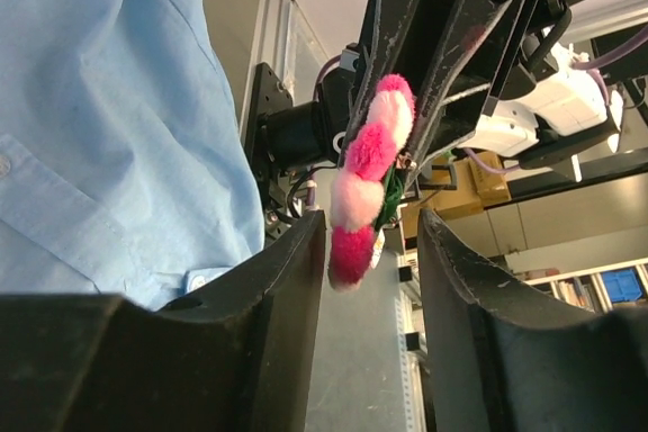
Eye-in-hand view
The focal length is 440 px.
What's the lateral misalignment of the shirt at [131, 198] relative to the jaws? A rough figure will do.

13 centimetres left.

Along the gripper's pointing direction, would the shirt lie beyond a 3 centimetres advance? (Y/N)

Y.

